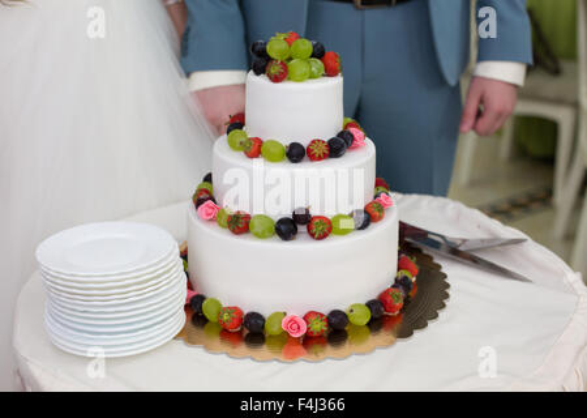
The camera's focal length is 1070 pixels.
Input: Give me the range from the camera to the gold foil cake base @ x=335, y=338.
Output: About 1.32 meters
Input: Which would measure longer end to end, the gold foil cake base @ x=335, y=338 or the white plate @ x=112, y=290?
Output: The gold foil cake base
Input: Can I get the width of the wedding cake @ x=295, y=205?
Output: About 0.26 meters
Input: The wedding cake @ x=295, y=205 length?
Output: About 0.38 meters
